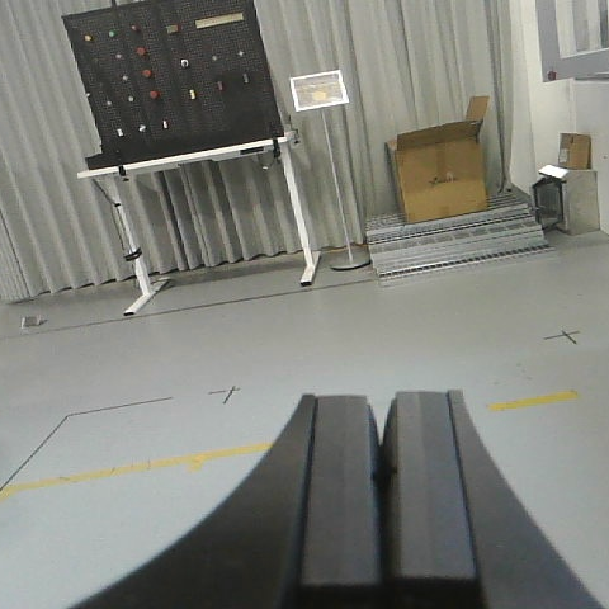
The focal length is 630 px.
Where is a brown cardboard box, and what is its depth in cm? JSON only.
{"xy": [438, 164], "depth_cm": 357.1}
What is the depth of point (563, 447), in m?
1.718
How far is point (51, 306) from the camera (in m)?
4.062
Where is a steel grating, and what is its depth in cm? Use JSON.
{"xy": [407, 253], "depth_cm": 346.2}
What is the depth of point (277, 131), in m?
3.376
